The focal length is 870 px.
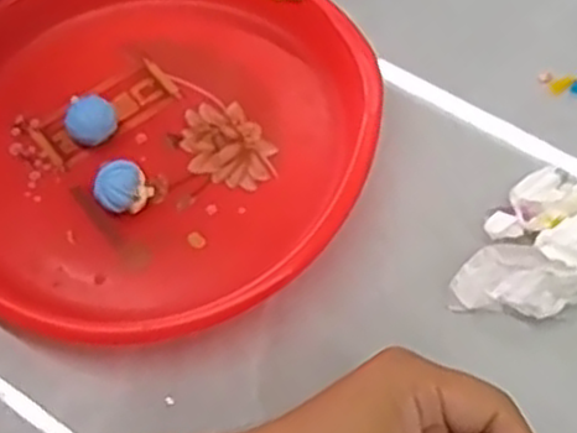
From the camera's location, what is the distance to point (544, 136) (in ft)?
1.618

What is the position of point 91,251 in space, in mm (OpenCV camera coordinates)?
(-105, 19, 472)

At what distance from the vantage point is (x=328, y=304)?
45.0 cm

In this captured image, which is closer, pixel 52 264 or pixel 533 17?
pixel 52 264

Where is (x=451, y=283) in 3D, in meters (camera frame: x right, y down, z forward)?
(0.083, 0.034, 0.443)

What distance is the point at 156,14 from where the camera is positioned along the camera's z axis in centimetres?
54.5

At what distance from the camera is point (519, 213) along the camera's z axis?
44.9 cm

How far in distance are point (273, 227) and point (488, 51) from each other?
0.176m

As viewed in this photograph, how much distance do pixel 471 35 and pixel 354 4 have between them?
0.248 feet

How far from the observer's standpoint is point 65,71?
1.763 feet

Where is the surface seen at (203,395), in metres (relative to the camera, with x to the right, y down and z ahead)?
(-0.041, 0.088, 0.433)

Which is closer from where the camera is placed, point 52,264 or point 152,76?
point 52,264

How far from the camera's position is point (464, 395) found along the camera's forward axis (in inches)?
13.45

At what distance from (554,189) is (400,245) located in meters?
0.086

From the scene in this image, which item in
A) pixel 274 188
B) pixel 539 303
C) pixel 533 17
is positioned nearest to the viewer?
pixel 539 303

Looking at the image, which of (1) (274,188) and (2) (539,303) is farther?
(1) (274,188)

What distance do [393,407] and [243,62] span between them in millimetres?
269

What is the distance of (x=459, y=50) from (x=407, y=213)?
121 millimetres

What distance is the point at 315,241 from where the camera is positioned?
434mm

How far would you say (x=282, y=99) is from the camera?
1.686 feet

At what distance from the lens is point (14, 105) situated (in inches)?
20.63

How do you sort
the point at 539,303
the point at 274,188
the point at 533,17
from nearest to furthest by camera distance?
the point at 539,303 < the point at 274,188 < the point at 533,17

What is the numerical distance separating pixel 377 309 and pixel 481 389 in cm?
11.0
